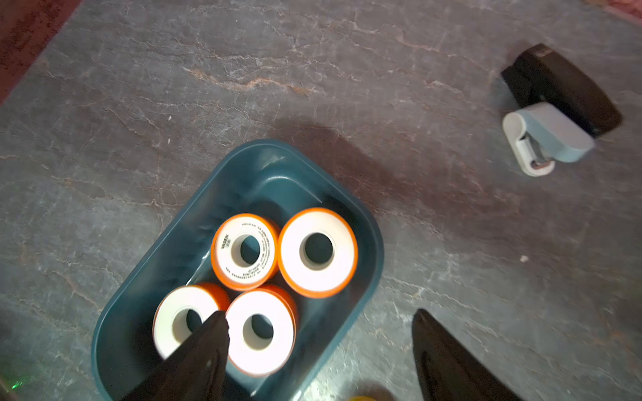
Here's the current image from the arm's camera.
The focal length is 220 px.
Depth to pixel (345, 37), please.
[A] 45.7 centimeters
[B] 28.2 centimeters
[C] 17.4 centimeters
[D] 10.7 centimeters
B

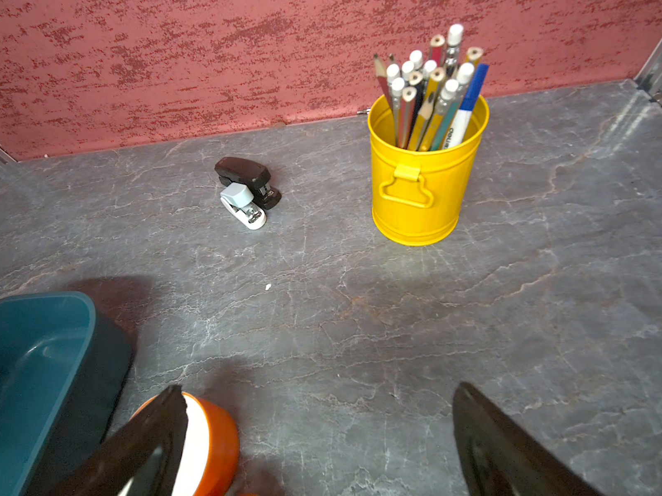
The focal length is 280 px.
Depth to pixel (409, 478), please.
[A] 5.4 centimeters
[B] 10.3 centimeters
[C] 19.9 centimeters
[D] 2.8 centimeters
C

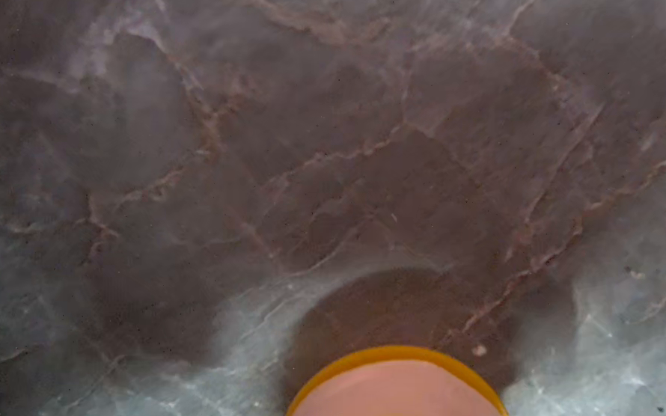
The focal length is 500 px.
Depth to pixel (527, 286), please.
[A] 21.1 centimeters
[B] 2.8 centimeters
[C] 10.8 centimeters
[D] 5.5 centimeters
C

